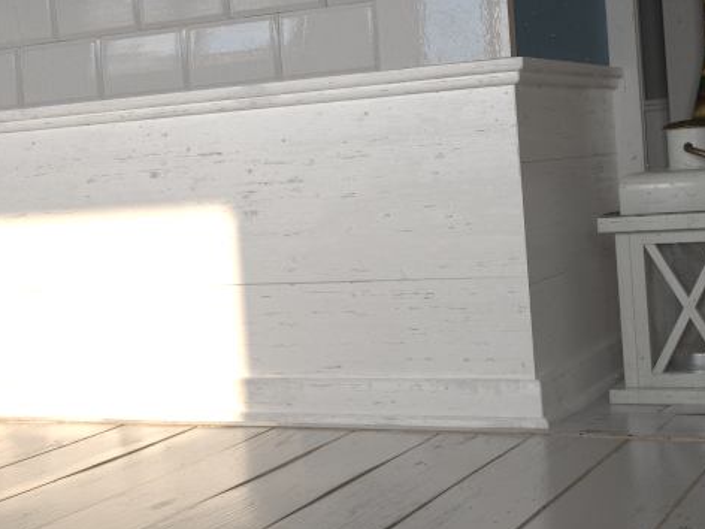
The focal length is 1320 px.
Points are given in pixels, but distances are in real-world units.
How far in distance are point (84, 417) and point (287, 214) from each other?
587mm

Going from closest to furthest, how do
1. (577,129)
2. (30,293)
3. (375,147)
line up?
1. (375,147)
2. (577,129)
3. (30,293)

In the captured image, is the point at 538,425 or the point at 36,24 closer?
the point at 538,425

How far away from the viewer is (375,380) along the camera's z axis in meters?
2.26

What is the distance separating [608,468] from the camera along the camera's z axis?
6.05ft

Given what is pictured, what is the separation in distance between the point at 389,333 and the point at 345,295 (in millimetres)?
103

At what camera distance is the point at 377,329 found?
226 cm

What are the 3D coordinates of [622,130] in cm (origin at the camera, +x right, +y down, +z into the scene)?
(53, -27, 259)

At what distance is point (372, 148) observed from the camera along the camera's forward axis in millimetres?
2229

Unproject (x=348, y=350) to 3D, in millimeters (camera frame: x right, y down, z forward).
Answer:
(-6, 147, 2290)

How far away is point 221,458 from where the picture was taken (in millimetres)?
2109

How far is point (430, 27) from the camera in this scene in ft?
6.99

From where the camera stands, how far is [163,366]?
247cm

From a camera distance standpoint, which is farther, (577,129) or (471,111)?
(577,129)

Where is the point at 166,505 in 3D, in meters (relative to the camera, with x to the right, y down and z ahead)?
(-0.25, 0.33, 1.83)

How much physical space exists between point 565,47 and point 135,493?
1.08 metres

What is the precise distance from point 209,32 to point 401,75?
1.25ft

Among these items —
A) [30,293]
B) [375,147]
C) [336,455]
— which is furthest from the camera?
[30,293]

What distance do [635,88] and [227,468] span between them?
1.13m

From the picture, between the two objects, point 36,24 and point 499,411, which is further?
point 36,24

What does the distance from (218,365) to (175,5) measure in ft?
2.14

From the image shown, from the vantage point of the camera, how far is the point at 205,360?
2430 millimetres

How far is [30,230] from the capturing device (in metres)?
2.59
